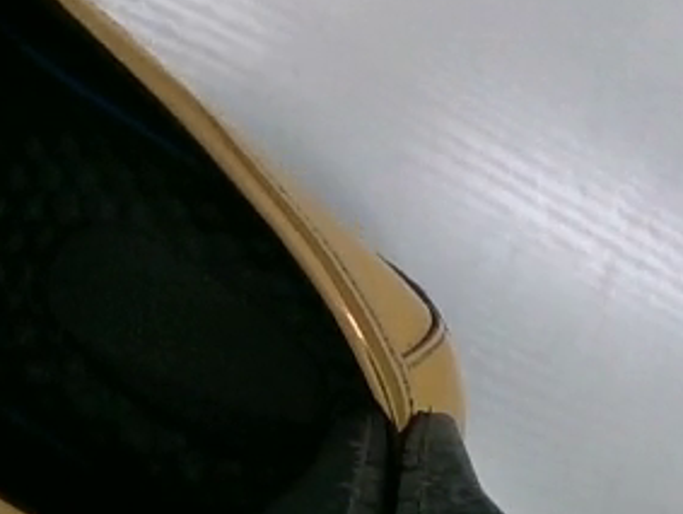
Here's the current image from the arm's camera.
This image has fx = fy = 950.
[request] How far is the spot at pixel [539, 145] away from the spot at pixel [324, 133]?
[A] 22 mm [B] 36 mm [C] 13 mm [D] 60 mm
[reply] [D] 60 mm
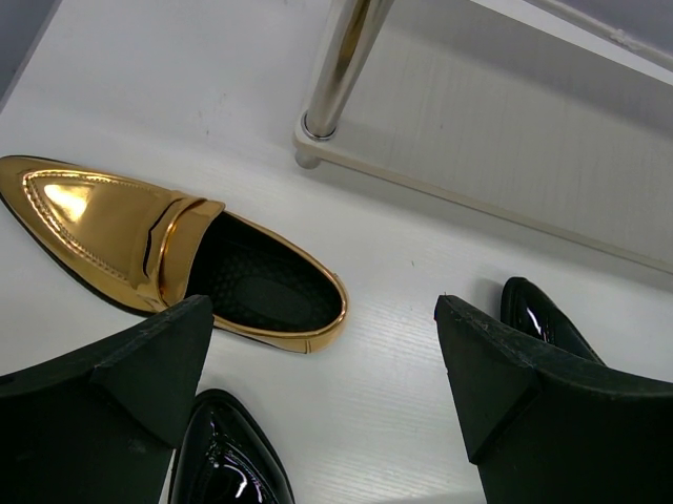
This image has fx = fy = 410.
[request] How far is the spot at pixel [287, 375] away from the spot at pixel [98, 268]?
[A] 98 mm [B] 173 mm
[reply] [B] 173 mm
